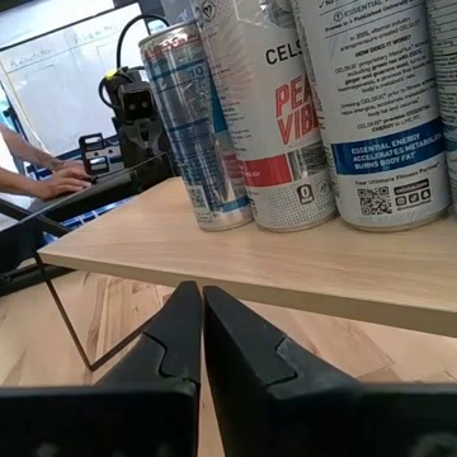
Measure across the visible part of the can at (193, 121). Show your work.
Physical size ≈ 13.3 cm
Endpoints: (165, 29), (227, 228)
Size in pixels = √((227 - 165)² + (228 - 29)²) = 208 px
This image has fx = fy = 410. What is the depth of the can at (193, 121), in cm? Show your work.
Distance = focal length · physical size / size in pixels = 410 · 13.3 / 208 = 26.2 cm
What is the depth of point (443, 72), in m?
0.17
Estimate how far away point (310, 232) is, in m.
0.24
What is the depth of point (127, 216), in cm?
41.3
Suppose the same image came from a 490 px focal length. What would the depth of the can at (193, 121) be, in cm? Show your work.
Distance = focal length · physical size / size in pixels = 490 · 13.3 / 208 = 31.3 cm
